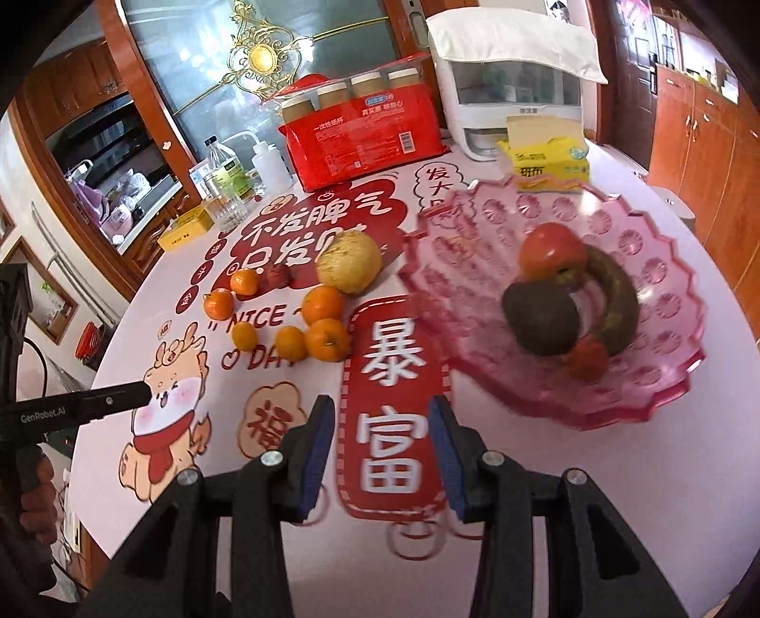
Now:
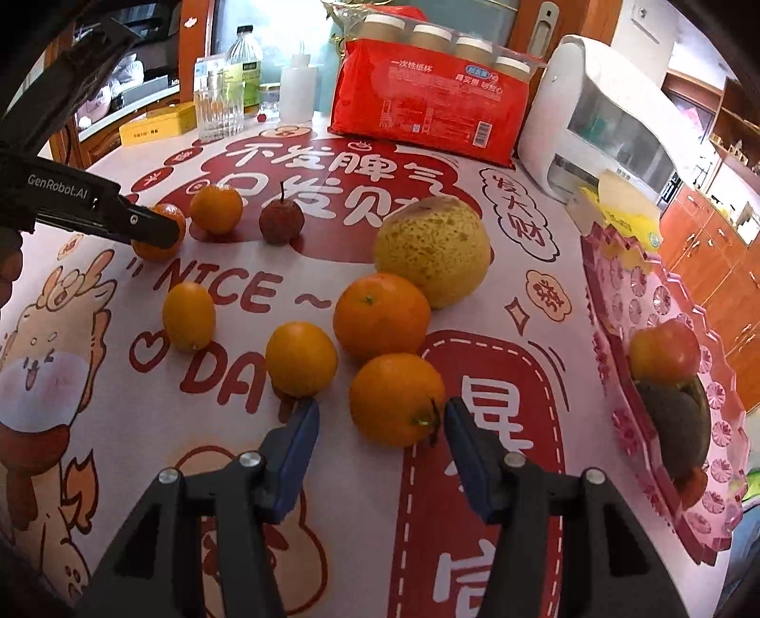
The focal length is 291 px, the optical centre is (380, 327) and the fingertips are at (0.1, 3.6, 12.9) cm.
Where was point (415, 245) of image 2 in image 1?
[324, 268]
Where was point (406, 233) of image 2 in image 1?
[321, 264]
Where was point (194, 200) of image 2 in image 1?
[232, 281]
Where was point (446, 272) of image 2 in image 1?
[343, 274]
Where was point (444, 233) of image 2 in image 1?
[335, 256]
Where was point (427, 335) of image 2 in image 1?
[357, 307]
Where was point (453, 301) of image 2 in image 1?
[361, 285]
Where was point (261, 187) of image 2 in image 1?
[269, 256]
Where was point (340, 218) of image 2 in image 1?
[313, 259]
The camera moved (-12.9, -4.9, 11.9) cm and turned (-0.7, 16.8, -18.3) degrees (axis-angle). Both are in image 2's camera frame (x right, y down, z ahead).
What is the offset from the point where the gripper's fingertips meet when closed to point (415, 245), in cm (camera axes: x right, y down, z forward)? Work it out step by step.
Match in image 1: (324, 268)
Lens distortion: small
Corrected for the turn = (324, 268) rotated by (0.7, -16.8, 18.3) degrees = (254, 228)
Disparity in x = 254 - 415 = -161 px
Pixels from centre = 254 - 380 = -126 px
Depth = (focal length · move right - pixels from centre · move ahead) / disparity = (291 · (-12.9) - (-126) · 11.9) / (-161) = (-3753.9 - (-1499.4)) / (-161) = -2254.5 / (-161) = 14.0 cm
Right of the camera ≈ 1.7 cm
Down from the camera ≈ -4.1 cm
From the fingertips = (right, down, depth) - fingertips = (1.7, -4.1, 14.0) - (0.1, 3.6, 12.9) = (1.6, -7.7, 1.1) cm
Between the fingers? no
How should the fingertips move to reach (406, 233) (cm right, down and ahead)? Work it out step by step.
Match in image 1: (321, 264)
Lens distortion: small
Corrected for the turn = (321, 264) rotated by (0.7, -16.8, 18.3) degrees = (252, 222)
Disparity in x = 252 - 406 = -154 px
Pixels from centre = 252 - 380 = -128 px
Depth = (focal length · move right - pixels from centre · move ahead) / disparity = (291 · (-12.9) - (-128) · 11.9) / (-154) = (-3753.9 - (-1523.2)) / (-154) = -2230.7 / (-154) = 14.5 cm
Right of the camera ≈ 1.3 cm
Down from the camera ≈ -4.9 cm
From the fingertips = (right, down, depth) - fingertips = (1.3, -4.9, 14.5) - (0.1, 3.6, 12.9) = (1.2, -8.5, 1.6) cm
Between the fingers? no
